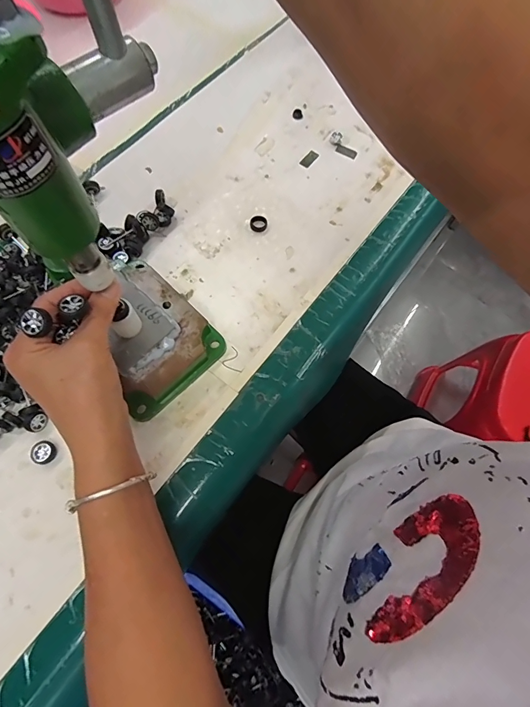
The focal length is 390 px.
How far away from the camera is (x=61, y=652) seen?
31.0 cm

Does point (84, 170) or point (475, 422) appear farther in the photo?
point (475, 422)

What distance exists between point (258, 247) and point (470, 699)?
15.77 inches

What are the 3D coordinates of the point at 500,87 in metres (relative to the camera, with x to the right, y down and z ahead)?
(0.099, -0.112, 0.162)

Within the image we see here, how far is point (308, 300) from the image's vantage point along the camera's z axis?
42.2 centimetres

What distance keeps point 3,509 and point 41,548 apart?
0.05 meters

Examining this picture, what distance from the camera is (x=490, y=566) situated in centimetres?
19.4

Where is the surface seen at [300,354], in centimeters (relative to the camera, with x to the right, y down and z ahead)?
(3.7, 0.1, 39.9)

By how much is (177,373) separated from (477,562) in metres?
0.27

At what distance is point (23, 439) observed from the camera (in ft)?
1.18

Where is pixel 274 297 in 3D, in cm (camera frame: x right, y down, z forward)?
(1.0, -6.1, 42.3)

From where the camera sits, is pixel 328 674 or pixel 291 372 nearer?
pixel 328 674

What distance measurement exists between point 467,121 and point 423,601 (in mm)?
241

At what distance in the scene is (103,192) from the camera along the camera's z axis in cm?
47.2

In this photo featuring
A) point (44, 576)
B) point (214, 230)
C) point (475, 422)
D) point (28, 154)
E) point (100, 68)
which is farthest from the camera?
point (475, 422)

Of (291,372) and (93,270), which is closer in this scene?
(93,270)

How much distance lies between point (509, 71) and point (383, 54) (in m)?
0.05

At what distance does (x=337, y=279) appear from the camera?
17.08 inches

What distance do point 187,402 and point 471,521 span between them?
25.6 centimetres

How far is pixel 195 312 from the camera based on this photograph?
15.12 inches

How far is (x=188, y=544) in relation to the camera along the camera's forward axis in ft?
1.24

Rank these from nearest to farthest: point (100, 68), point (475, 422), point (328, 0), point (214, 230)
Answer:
point (328, 0) < point (100, 68) < point (214, 230) < point (475, 422)

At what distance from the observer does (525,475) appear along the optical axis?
0.21 meters
